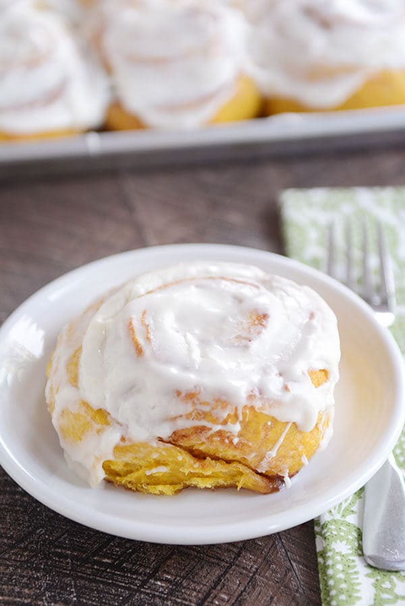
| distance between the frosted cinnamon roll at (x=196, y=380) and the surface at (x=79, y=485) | 5.4cm |
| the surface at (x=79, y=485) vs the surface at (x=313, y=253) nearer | the surface at (x=79, y=485) |
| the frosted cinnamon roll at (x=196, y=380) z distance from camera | 34.5cm |
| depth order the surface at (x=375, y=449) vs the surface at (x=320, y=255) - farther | the surface at (x=320, y=255) |
